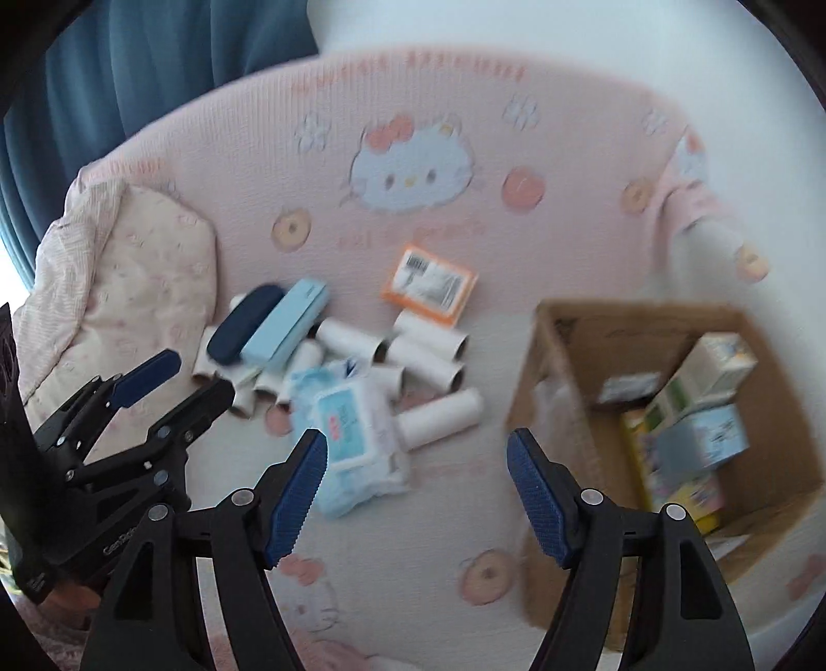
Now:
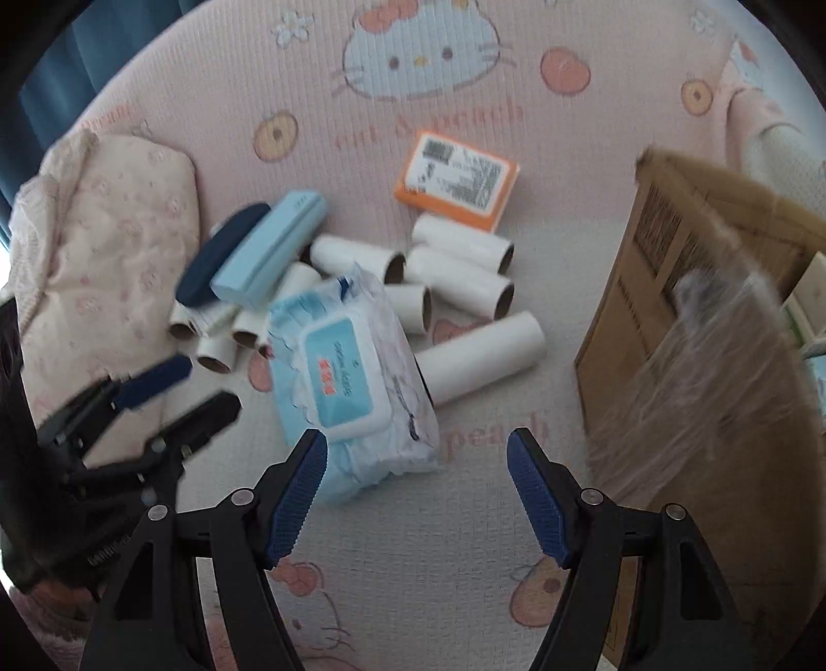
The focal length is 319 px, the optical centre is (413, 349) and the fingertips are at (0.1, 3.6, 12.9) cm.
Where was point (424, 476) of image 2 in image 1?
[399, 497]
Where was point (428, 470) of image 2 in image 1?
[402, 492]
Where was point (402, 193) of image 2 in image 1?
[388, 294]
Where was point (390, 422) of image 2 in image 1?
[377, 459]
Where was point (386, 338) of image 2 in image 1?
[377, 403]
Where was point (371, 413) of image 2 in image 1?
[365, 453]
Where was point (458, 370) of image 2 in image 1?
[424, 426]
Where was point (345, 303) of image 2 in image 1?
[348, 378]
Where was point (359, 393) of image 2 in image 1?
[356, 440]
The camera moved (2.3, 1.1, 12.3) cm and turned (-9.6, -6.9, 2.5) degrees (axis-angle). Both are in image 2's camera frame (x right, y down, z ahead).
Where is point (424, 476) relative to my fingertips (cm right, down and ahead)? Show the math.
In image 1: (399, 497)
Lens distortion: too large to triangulate
Estimated depth ≈ 23.9 cm
Right of the camera ≈ 0.8 cm
Down from the camera ≈ 10.1 cm
From the fingertips = (right, down, depth) - fingertips = (0.8, 10.1, 23.9) - (0.1, 3.6, 12.9) = (0.7, 6.5, 11.0) cm
Between the fingers? no
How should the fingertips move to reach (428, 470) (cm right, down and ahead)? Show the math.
In image 1: (402, 492)
Lens distortion: too large to triangulate
Estimated depth ≈ 23.2 cm
Right of the camera ≈ 1.1 cm
Down from the camera ≈ 9.3 cm
From the fingertips = (right, down, depth) - fingertips = (1.1, 9.3, 23.2) - (0.1, 3.6, 12.9) = (1.0, 5.7, 10.3) cm
Between the fingers? no
